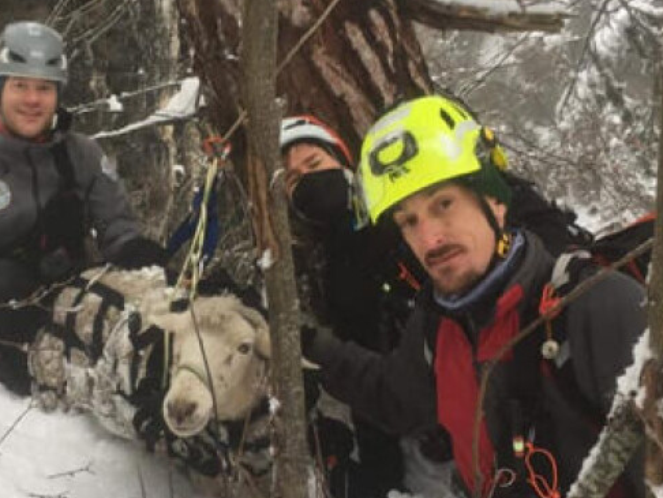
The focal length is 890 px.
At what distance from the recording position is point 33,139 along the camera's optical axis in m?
3.83

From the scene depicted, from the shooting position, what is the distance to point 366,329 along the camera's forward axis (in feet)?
10.4

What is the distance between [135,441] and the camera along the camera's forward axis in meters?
3.16

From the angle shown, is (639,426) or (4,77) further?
(4,77)

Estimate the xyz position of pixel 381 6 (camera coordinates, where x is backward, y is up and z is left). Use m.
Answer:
(-3.33, 0.88, -0.17)

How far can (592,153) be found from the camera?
8575mm

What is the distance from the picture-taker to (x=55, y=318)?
3290mm

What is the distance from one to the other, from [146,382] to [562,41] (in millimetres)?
15218

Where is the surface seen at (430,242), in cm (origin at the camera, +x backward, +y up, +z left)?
(-236, 2, -25)

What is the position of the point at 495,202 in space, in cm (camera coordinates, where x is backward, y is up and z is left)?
(-243, 12, -42)

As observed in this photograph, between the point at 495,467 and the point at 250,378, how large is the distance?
0.78m

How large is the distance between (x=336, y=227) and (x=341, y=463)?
2.62 ft

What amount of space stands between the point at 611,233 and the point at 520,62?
388 cm

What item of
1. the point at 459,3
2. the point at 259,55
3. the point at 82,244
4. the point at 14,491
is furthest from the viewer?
the point at 82,244

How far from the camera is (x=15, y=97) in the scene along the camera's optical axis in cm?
375

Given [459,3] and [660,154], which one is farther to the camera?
[459,3]

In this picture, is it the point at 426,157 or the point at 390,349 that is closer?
the point at 426,157

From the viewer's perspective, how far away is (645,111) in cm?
816

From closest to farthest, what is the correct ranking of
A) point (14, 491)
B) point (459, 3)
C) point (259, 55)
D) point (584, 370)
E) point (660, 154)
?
point (660, 154) < point (259, 55) < point (584, 370) < point (14, 491) < point (459, 3)

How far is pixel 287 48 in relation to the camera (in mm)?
3235

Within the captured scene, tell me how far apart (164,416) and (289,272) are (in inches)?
35.9

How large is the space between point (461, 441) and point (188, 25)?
174 cm

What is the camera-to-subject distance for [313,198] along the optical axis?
9.89 feet
